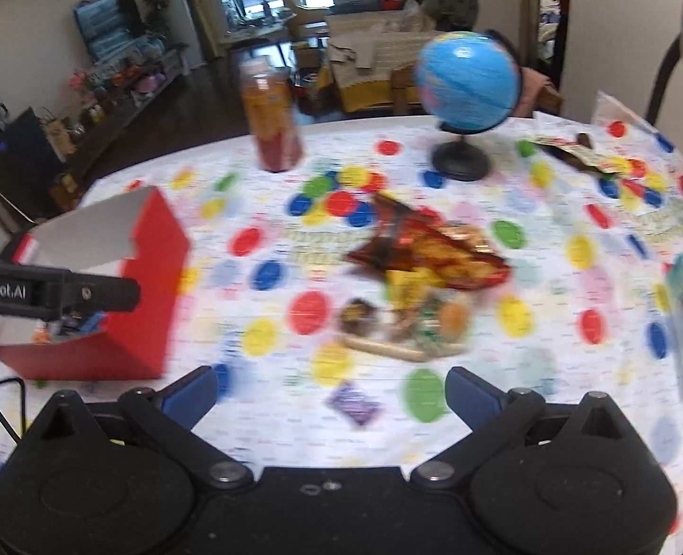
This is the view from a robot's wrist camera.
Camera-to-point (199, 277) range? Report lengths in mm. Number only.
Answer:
423
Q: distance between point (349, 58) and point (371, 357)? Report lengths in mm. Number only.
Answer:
1841
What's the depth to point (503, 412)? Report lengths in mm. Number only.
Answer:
75
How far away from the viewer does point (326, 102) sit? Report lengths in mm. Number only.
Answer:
2281
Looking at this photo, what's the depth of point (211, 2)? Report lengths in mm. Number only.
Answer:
3373
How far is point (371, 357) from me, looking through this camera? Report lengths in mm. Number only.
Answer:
330
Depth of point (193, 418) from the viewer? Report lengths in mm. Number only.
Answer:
101
